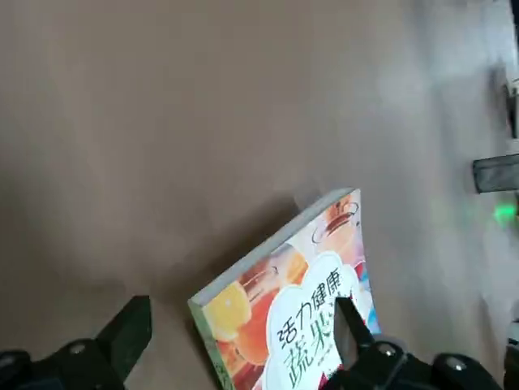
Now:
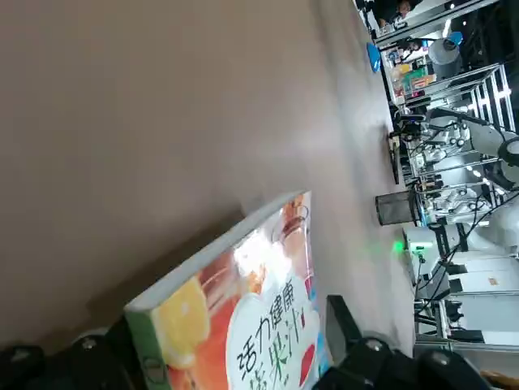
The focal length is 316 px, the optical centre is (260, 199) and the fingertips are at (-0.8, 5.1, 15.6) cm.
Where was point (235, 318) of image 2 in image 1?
[274, 305]
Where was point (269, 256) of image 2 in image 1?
[310, 253]
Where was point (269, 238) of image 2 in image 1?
[310, 239]
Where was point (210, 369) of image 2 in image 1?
[251, 341]
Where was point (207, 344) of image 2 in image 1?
[248, 325]
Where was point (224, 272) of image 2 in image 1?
[263, 273]
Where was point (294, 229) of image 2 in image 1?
[341, 225]
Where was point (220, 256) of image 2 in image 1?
[258, 263]
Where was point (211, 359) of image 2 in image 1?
[252, 335]
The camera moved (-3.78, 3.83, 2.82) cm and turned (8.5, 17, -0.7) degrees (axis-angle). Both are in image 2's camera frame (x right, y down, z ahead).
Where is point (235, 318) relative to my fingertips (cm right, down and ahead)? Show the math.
Same point in image 1: (274, 305)
Lens distortion: small
Corrected for the turn = (274, 305) rotated by (-8.5, -17, 0.7) degrees = (174, 365)
Parallax in x = 174 - 235 = -61 px
Pixels from centre = 174 - 260 = -86 px
Depth = (focal length * move right - pixels from centre * move ahead) / parallax = (316 * (-3.78) - (-86) * 2.82) / (-61) = (-1194.48 - (-242.52)) / (-61) = -951.96 / (-61) = 15.6 cm
Right of the camera = (x - centre x) * depth / focal length = (235 - 260) * 15.6 / 316 = -1.2 cm
Down from the camera = (y - centre y) * depth / focal length = (318 - 199) * 15.6 / 316 = 5.9 cm
From the fingertips = (right, down, depth) - fingertips = (-1.2, 5.9, 15.6) - (-0.8, 5.1, 15.6) = (-0.4, 0.8, 0.0) cm
If I closed now, would that point be between the fingertips? yes
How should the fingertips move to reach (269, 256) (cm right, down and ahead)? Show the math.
Same point in image 1: (310, 253)
Lens distortion: small
Corrected for the turn = (310, 253) rotated by (-8.5, -17, 0.7) degrees = (214, 303)
Parallax in x = 214 - 269 = -55 px
Pixels from centre = 214 - 260 = -46 px
Depth = (focal length * move right - pixels from centre * move ahead) / parallax = (316 * (-3.78) - (-46) * 2.82) / (-55) = (-1194.48 - (-129.72)) / (-55) = -1064.76 / (-55) = 19.4 cm
Right of the camera = (x - centre x) * depth / focal length = (269 - 260) * 19.4 / 316 = 0.6 cm
Down from the camera = (y - centre y) * depth / focal length = (256 - 199) * 19.4 / 316 = 3.5 cm
From the fingertips = (right, down, depth) - fingertips = (0.6, 3.5, 19.4) - (-0.8, 5.1, 15.6) = (1.4, -1.6, 3.8) cm
If I closed now, would that point be between the fingertips? no
